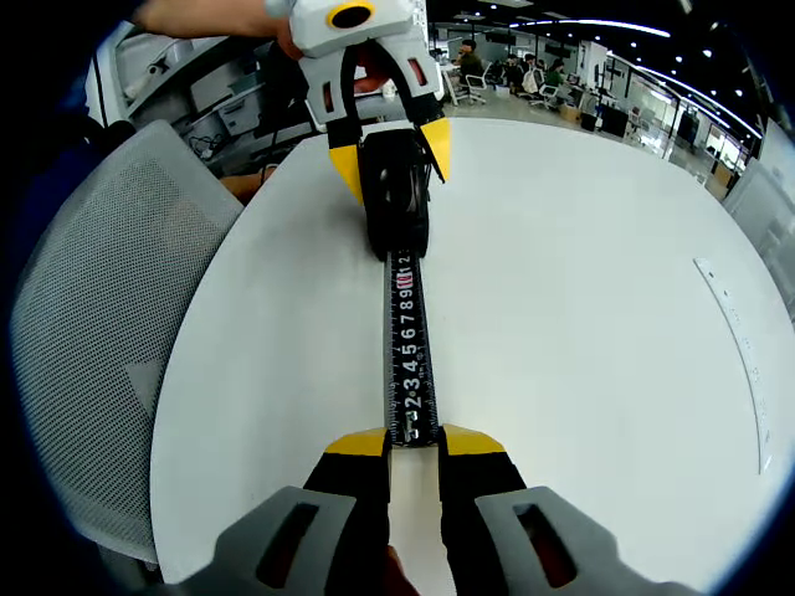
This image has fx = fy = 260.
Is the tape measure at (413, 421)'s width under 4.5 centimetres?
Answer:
yes
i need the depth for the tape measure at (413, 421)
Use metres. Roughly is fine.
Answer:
Maybe 0.11 metres.
